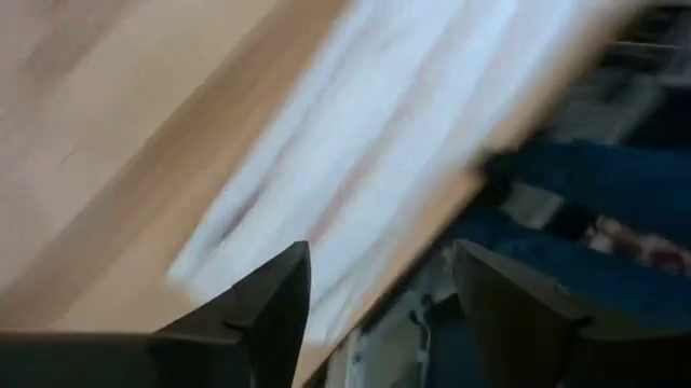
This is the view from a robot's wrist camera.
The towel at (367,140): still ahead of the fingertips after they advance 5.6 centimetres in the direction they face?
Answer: yep
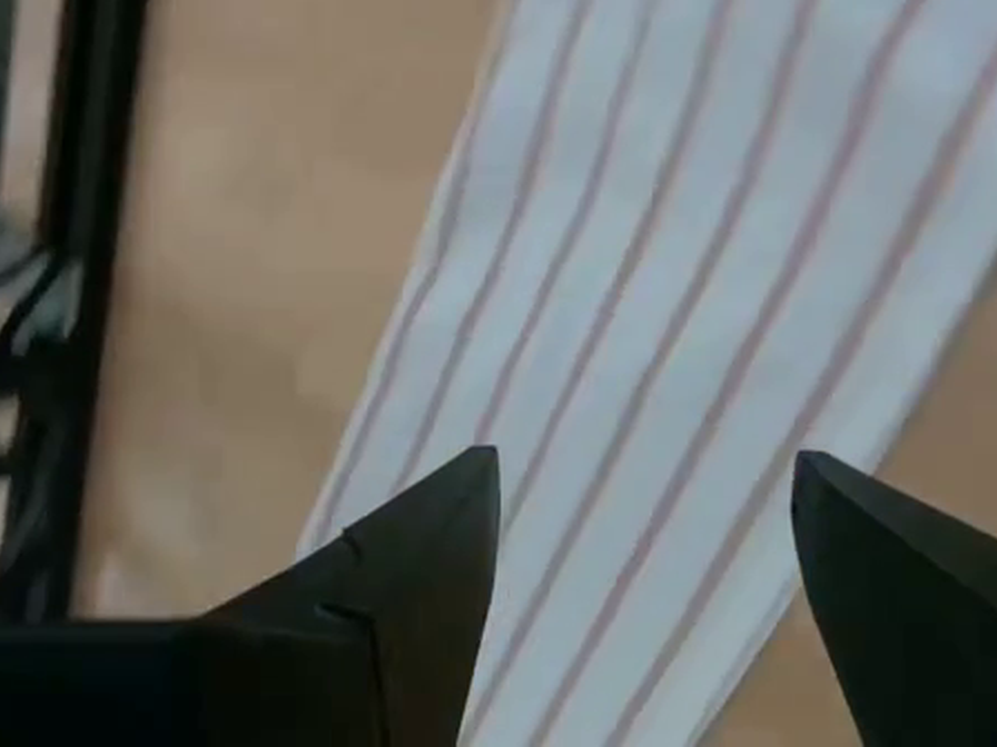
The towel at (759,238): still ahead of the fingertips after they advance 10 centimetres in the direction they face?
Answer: yep
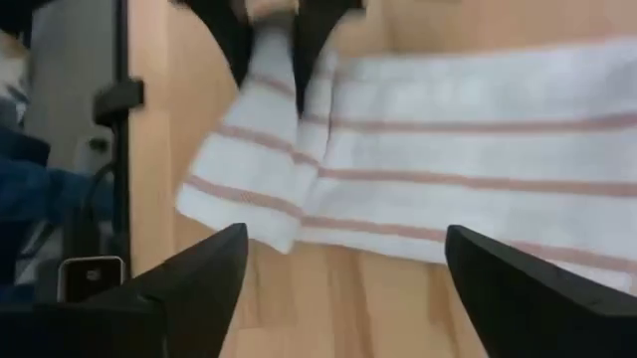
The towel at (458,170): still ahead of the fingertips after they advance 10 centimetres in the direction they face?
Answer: nope
